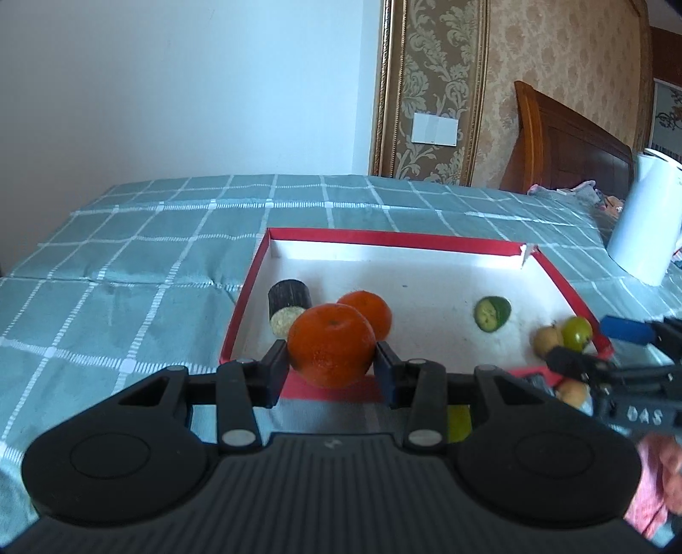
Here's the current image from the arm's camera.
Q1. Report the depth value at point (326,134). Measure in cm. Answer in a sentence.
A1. The range from the camera to point (326,134) is 82.8cm.

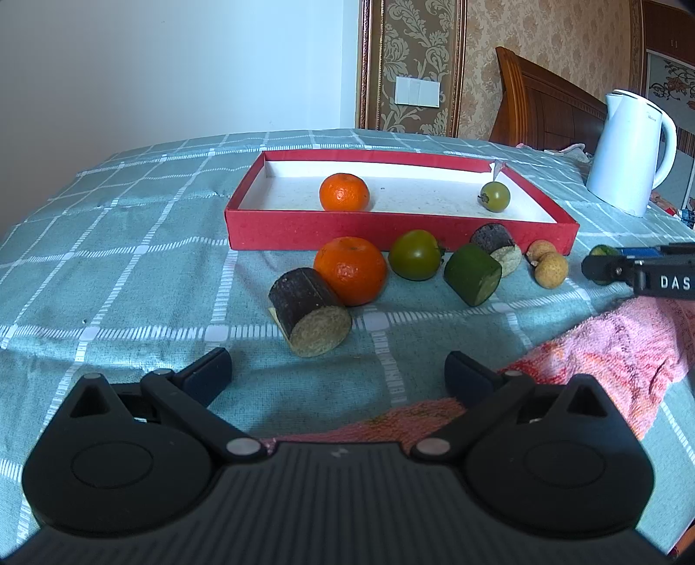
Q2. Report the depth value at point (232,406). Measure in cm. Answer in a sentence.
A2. The range from the camera to point (232,406) is 13.1cm.

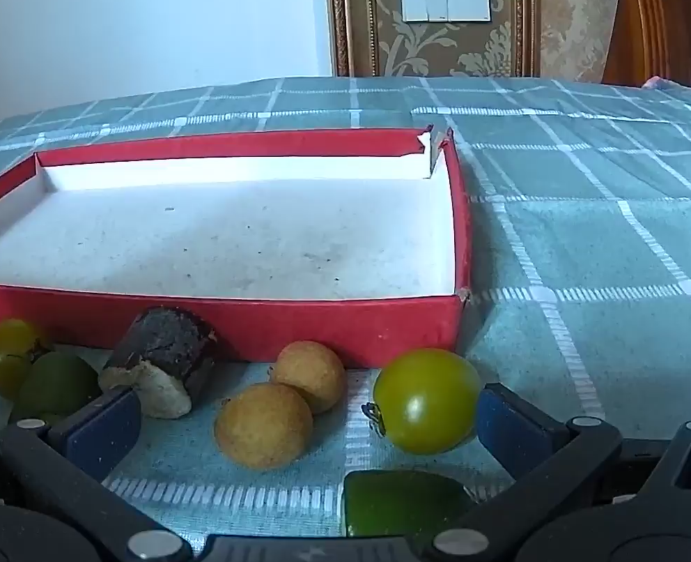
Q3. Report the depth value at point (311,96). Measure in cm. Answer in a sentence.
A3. The range from the camera to point (311,96) is 54.8cm.

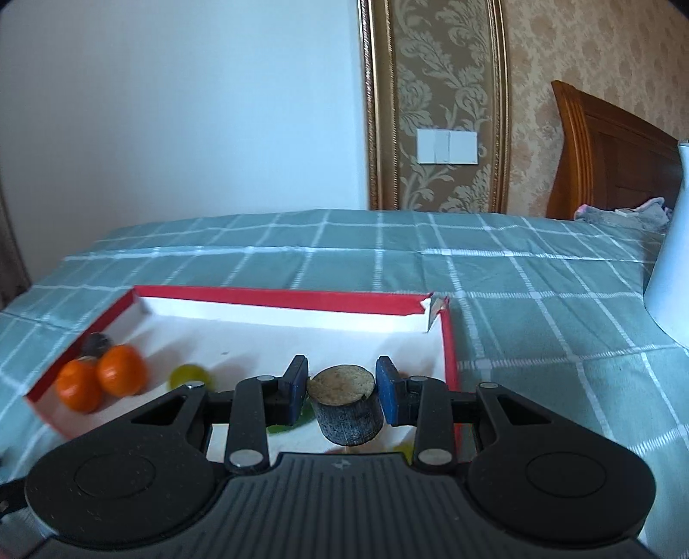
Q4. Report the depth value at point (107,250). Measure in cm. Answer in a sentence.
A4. The range from the camera to point (107,250) is 49.0cm.

